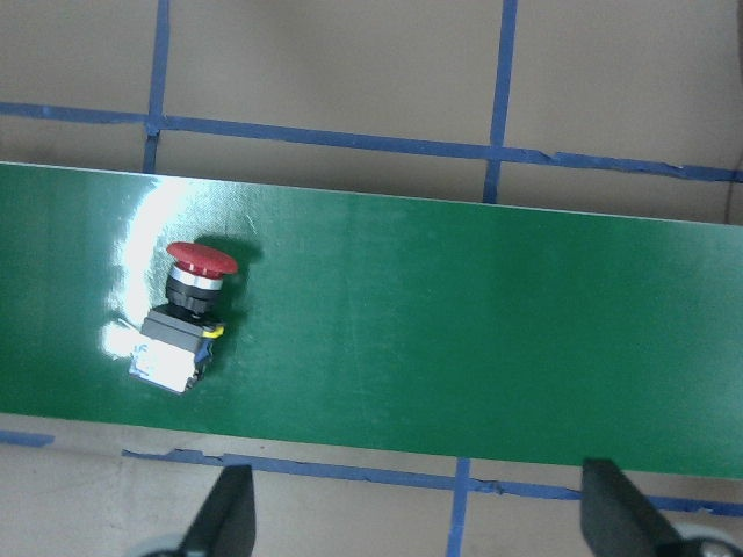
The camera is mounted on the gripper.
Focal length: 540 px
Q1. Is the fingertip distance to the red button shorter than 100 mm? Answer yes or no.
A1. no

